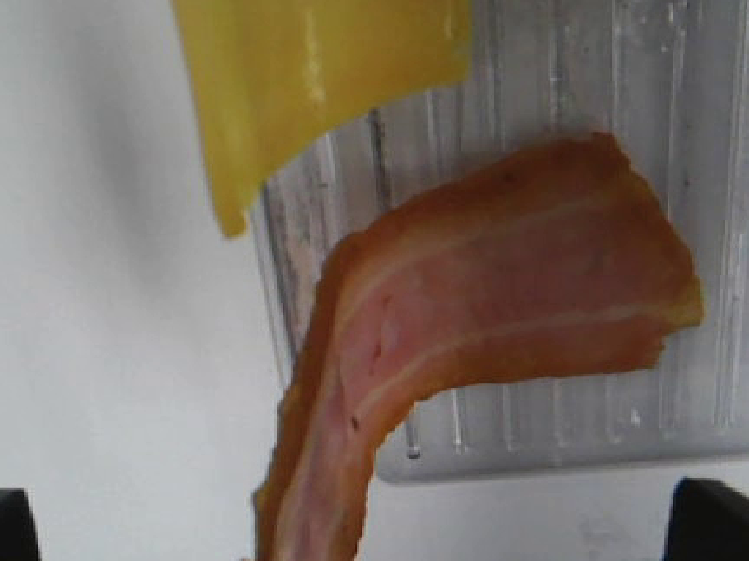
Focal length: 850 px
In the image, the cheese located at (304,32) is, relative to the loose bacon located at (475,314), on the left.
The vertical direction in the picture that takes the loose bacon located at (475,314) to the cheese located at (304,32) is up.
